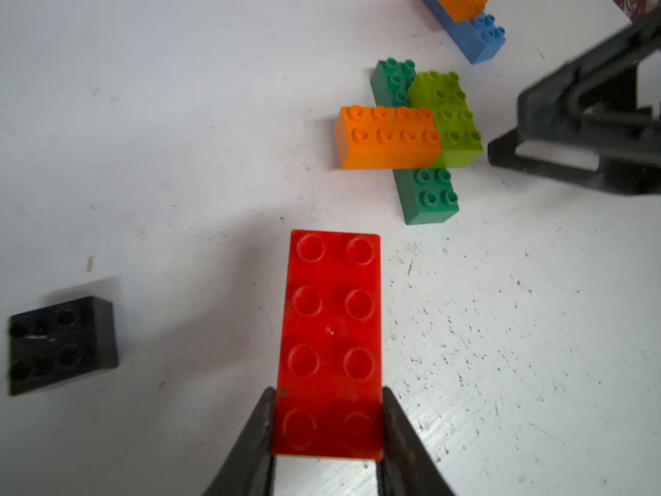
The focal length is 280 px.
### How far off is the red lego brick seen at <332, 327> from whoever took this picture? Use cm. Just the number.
8.7

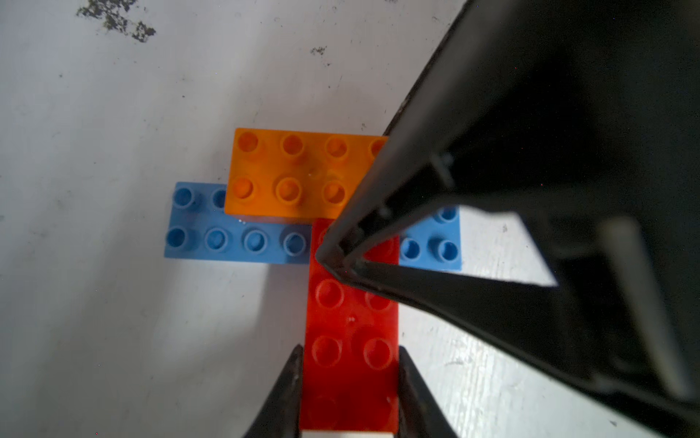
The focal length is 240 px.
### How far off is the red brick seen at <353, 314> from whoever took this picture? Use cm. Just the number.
8.5

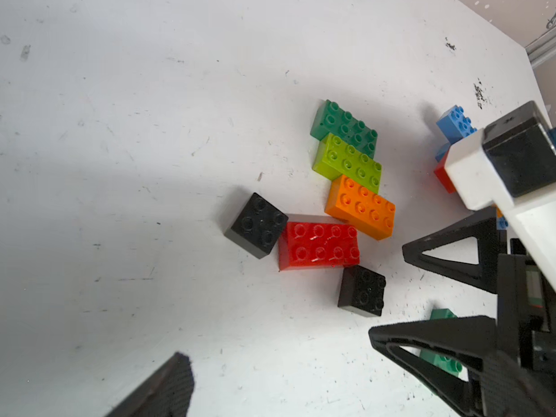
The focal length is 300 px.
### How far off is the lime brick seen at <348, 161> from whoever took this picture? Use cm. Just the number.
26.4

